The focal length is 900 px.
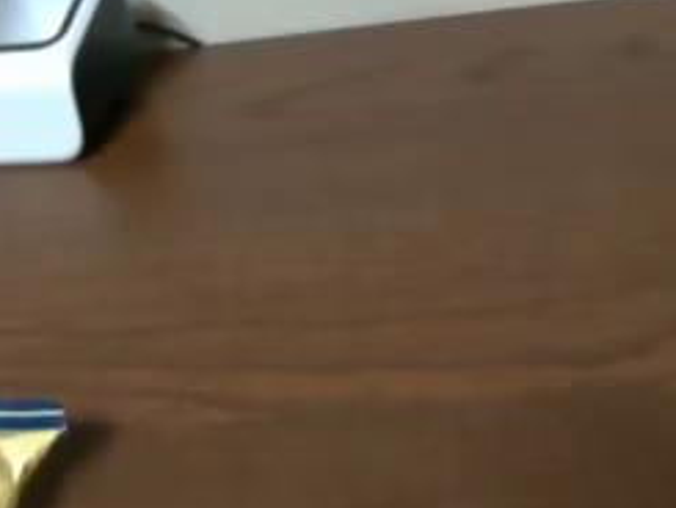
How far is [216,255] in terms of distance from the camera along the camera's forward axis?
418 millimetres

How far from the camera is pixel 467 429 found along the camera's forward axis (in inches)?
12.17

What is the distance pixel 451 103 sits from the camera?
49.1 cm

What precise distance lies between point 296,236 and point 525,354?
131mm

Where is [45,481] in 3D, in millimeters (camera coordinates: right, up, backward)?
(-102, -79, -327)

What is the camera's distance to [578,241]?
378 mm

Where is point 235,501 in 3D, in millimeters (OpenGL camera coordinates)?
(-33, -80, -305)

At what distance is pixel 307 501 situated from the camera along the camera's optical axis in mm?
299

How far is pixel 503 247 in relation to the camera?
15.09 inches

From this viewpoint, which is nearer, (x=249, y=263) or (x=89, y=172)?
(x=249, y=263)

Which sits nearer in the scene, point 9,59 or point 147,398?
point 147,398

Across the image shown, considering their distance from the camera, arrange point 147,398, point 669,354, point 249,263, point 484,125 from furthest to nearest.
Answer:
point 484,125
point 249,263
point 147,398
point 669,354

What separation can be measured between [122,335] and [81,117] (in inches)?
6.40

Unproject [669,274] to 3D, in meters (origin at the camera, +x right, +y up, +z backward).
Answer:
(0.132, -0.008, -0.351)

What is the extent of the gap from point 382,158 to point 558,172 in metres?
0.092

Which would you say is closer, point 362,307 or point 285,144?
point 362,307

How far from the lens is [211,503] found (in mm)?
306

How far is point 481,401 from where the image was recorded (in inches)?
12.52

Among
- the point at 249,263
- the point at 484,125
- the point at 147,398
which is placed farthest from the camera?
the point at 484,125

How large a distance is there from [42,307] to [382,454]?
0.598ft

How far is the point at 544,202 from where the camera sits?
0.403 m

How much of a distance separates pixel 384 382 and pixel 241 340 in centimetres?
6.6

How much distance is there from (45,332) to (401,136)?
0.202m
